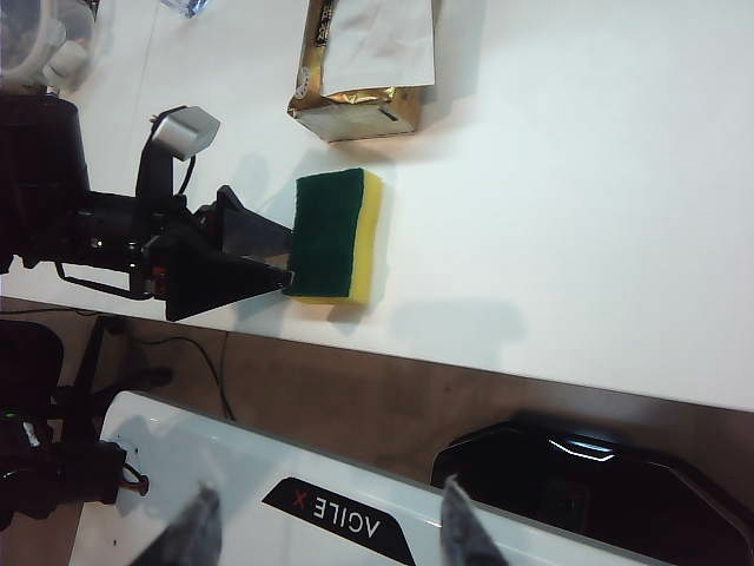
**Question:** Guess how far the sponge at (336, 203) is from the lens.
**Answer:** 423mm

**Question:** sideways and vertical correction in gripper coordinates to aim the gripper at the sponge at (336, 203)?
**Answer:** Left 36mm, down 87mm

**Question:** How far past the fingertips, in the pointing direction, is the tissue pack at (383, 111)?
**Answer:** 344mm

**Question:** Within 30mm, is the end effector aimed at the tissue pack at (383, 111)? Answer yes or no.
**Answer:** Yes

